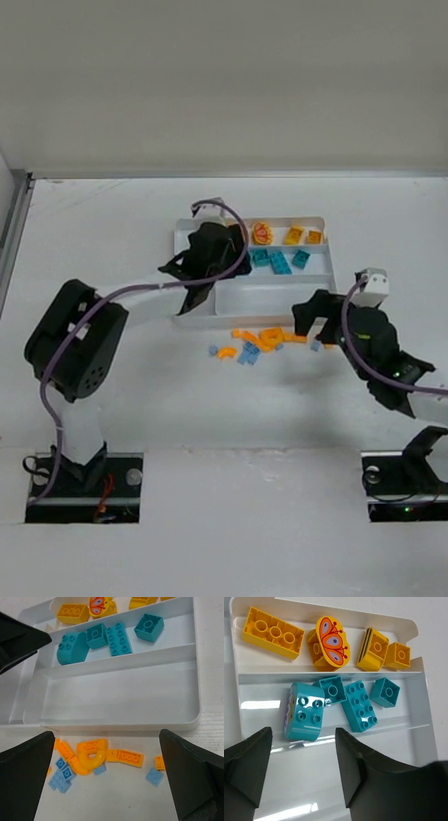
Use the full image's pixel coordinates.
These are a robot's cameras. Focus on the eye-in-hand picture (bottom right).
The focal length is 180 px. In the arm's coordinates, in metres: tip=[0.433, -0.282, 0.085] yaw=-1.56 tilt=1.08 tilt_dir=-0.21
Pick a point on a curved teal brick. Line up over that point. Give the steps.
Curved teal brick: at (305, 711)
Going straight down, the gripper lands at: (293, 733)
Gap right in the picture ≈ 0.010 m
Gap up in the picture ≈ 0.021 m
Picture right, in the arm's axes = (cos(yaw), sin(yaw)) = (cos(-1.56), sin(-1.56)) = (0.011, -1.000)
Picture up, in the arm's axes = (-sin(yaw), cos(yaw)) = (1.000, 0.011)
Move = gap right · picture right + gap up · picture up = 0.010 · (0.011, -1.000) + 0.021 · (1.000, 0.011) = (0.021, -0.010) m
Goal = tip + move = (0.433, -0.282) + (0.021, -0.010) = (0.454, -0.292) m
Length of the move = √(0.021² + (-0.010)²) = 0.023 m
Lined up to begin with (within 0.02 m)? 0.023 ≥ 0.02, so no
